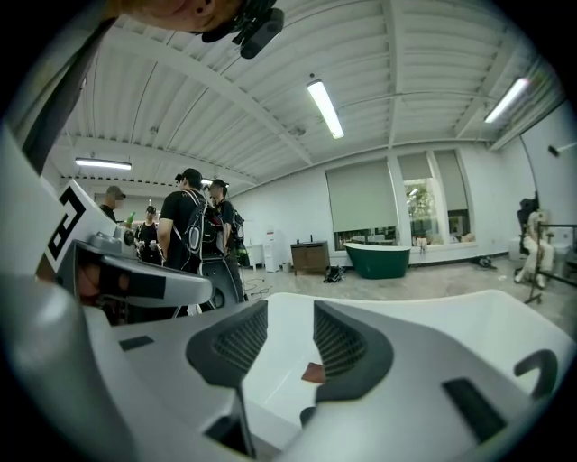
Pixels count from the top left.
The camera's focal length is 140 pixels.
### What distance is point [312, 113] from the camera at? [metres]
~1.74 meters

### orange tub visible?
no

### Find a green tub. Give the pixel, then the depth in metres.
[380, 258], 2.09 meters

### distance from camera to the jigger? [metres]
not in view

